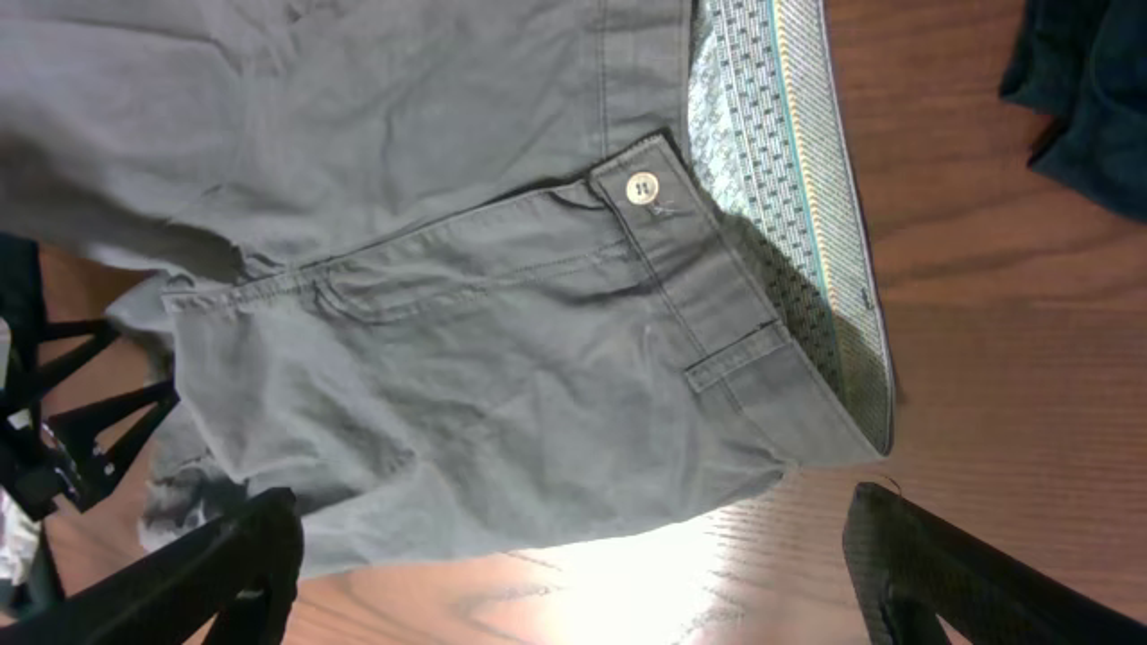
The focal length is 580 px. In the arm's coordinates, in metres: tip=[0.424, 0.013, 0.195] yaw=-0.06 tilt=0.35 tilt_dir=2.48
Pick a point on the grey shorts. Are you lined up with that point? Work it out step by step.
Grey shorts: pixel (524, 378)
Spot straight below the gripper: (689, 303)
Error right in the image ≈ -0.088 m
Error up in the image ≈ -0.049 m
Image right, in the arm's axes = (cos(yaw), sin(yaw)) = (cos(-0.06), sin(-0.06)) = (0.998, -0.060)
Image up, in the arm's axes = (-sin(yaw), cos(yaw)) = (0.060, 0.998)
Move = error right × image right + error up × image up = -0.088 × (0.998, -0.060) + (-0.049) × (0.060, 0.998) = (-0.091, -0.044) m
Target = tip + move = (0.424, 0.013) + (-0.091, -0.044) = (0.333, -0.031) m
Distance to move = √((-0.091)² + (-0.044)²) = 0.101 m
Lined up (within 0.02 m)? 0.101 ≥ 0.02, so no
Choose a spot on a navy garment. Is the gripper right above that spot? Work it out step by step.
Navy garment: pixel (1078, 70)
Spot straight below the gripper: (689, 303)
Error right in the image ≈ 0.135 m
Error up in the image ≈ 0.095 m
Image right, in the arm's axes = (cos(yaw), sin(yaw)) = (cos(-0.06), sin(-0.06)) = (0.998, -0.060)
Image up, in the arm's axes = (-sin(yaw), cos(yaw)) = (0.060, 0.998)
Move = error right × image right + error up × image up = 0.135 × (0.998, -0.060) + 0.095 × (0.060, 0.998) = (0.140, 0.087) m
Target = tip + move = (0.424, 0.013) + (0.140, 0.087) = (0.564, 0.100) m
Distance to move = √(0.140² + 0.087²) = 0.165 m
Lined up (within 0.02 m)? 0.165 ≥ 0.02, so no
